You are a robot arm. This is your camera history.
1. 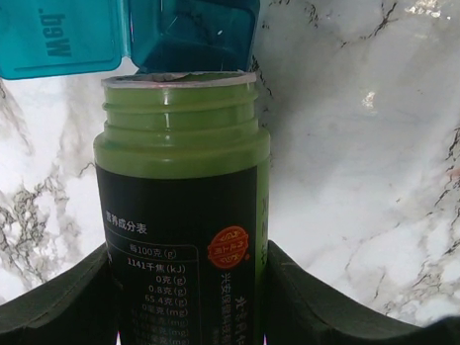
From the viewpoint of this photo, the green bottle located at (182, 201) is 9.3 centimeters away.
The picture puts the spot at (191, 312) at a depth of 10.2 centimeters.
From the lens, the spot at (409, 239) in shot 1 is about 18.8 centimeters away.
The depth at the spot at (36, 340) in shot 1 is 5.9 centimeters.
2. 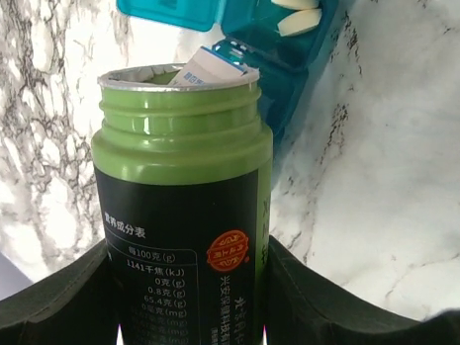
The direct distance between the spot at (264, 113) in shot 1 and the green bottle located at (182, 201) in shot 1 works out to 7.6 centimeters.
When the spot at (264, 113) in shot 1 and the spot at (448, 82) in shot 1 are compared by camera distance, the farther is the spot at (264, 113) in shot 1.
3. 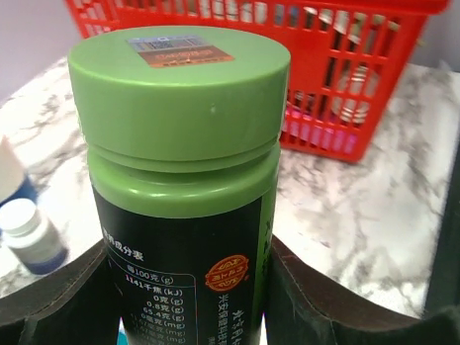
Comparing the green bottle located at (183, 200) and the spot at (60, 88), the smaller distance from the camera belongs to the green bottle located at (183, 200).
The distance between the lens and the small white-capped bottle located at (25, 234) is 37.6 centimeters.
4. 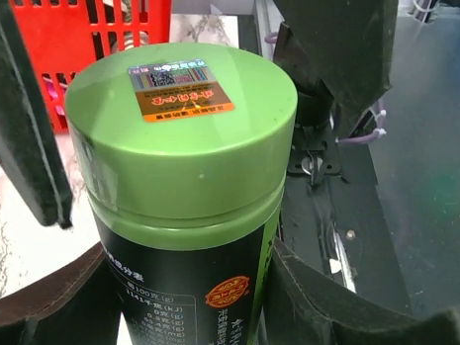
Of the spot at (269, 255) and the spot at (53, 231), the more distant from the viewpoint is the spot at (53, 231).
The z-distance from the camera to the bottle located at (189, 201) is 7.1 centimeters.
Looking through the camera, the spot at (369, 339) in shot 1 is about 4.3 centimeters away.
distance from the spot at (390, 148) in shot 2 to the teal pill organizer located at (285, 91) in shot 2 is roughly 5.1 centimeters
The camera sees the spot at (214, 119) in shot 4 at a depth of 7.3 centimeters.
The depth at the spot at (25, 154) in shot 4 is 5.5 centimeters.
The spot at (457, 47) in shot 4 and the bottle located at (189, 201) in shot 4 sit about 74.7 centimeters from each other.
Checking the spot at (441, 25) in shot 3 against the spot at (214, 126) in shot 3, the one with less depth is the spot at (214, 126) in shot 3.
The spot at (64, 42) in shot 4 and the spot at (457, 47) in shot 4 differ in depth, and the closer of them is the spot at (64, 42) in shot 4.
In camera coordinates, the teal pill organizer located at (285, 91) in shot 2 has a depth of 15.2 centimeters.
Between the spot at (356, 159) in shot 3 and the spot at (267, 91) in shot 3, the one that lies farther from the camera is the spot at (356, 159) in shot 3.
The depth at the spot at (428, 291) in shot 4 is 40.3 centimeters.
